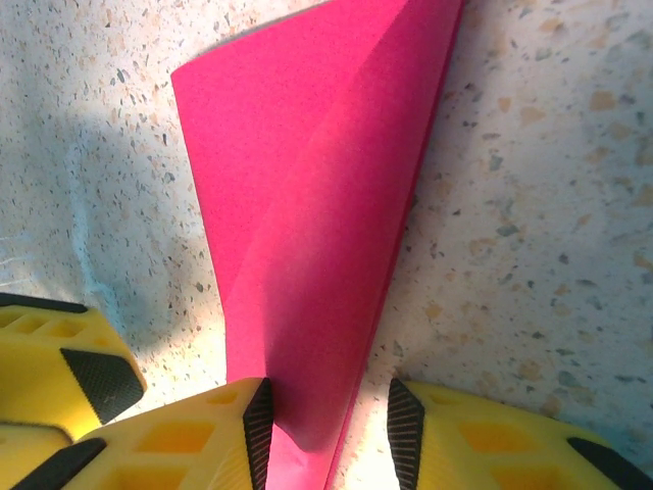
- Across and up/down, how far is the paper @ [316, 203] from where the TCP is pointing?
- left 0.4 cm, up 4.3 cm
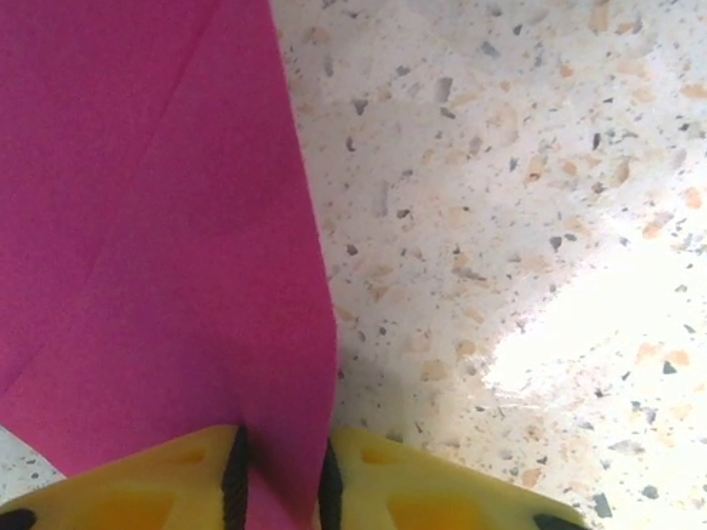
- Across and up/down, how far is the creased pink paper @ [104, 192] from where the TCP is pointing?
- left 2.9 cm, up 4.1 cm
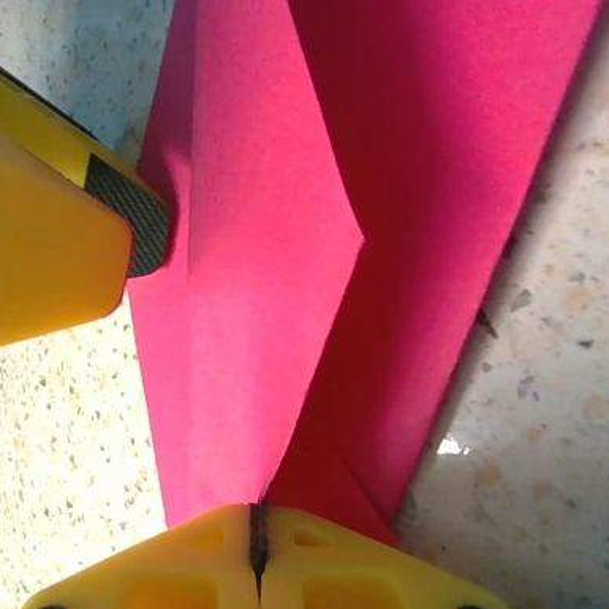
- Across and up/down, how far is the paper plane @ [375, 160] from where the TCP is pointing?
- right 1.4 cm, up 5.5 cm
